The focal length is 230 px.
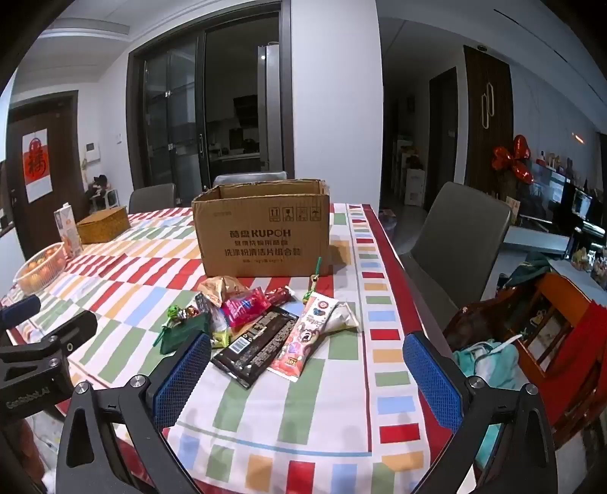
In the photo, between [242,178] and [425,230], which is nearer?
[425,230]

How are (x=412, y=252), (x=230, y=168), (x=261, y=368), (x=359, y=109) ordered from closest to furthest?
1. (x=261, y=368)
2. (x=412, y=252)
3. (x=359, y=109)
4. (x=230, y=168)

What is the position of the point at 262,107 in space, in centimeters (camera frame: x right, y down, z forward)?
(-34.8, -120.4, 152.4)

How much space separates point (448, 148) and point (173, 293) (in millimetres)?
3277

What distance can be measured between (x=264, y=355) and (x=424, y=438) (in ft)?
0.661

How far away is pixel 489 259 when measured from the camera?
1.718ft

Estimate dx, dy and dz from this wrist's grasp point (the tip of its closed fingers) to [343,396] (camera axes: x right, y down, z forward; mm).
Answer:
(38, 107, 89)

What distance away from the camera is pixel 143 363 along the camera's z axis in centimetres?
24.1

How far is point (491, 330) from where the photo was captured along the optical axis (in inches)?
16.76

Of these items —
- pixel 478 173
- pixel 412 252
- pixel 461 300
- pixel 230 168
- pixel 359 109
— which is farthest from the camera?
pixel 230 168

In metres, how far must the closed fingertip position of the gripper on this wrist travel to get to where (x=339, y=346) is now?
0.174

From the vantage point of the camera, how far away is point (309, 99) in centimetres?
125.9

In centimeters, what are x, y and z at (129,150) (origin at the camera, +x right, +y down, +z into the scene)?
(-163.5, -102.5, 150.6)

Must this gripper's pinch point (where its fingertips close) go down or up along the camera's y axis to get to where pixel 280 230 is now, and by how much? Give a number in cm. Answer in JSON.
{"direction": "up", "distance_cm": 8.7}

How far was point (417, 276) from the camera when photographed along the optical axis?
0.841 meters

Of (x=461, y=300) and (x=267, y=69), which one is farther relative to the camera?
(x=267, y=69)

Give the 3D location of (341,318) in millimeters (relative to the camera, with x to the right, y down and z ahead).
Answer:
(45, 74, 297)

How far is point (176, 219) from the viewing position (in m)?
0.776

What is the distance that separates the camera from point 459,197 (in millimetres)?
674

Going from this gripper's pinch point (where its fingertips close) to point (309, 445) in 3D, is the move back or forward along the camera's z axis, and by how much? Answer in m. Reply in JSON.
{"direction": "forward", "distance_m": 0.038}

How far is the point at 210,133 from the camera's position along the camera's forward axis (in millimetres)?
3438

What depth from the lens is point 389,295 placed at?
368mm

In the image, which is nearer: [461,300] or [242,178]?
[461,300]

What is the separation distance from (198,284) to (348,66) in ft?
5.091

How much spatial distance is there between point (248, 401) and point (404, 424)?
0.536ft

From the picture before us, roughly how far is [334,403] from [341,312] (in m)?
0.122

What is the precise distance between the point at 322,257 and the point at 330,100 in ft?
4.400
